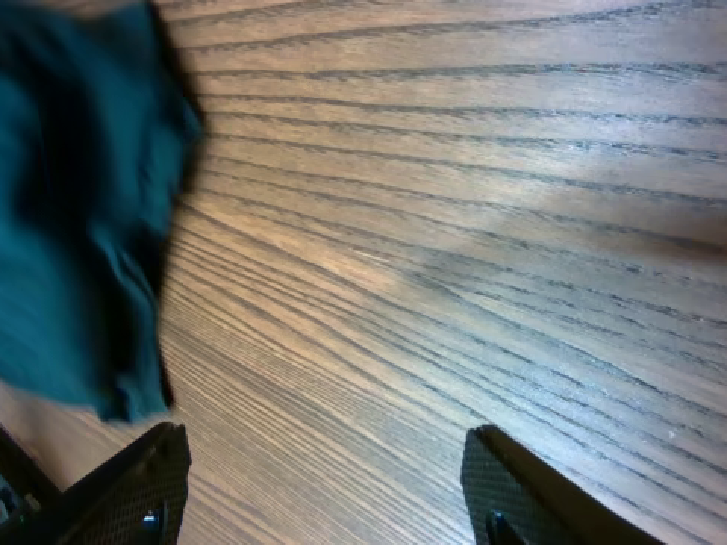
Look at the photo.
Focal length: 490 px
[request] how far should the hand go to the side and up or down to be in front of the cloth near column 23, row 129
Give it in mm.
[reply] Left: 119 mm; up: 42 mm
